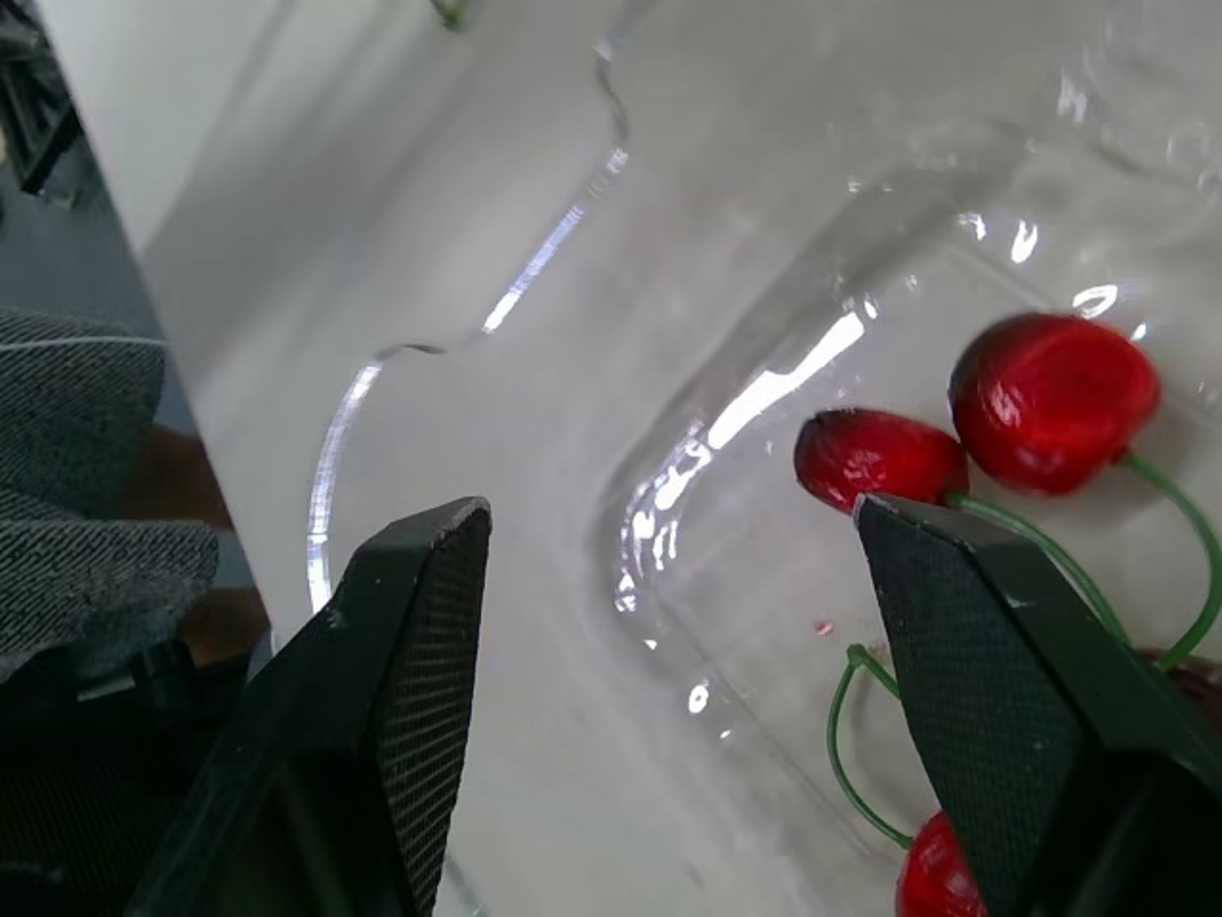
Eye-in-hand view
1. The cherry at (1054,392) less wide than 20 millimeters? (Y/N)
N.
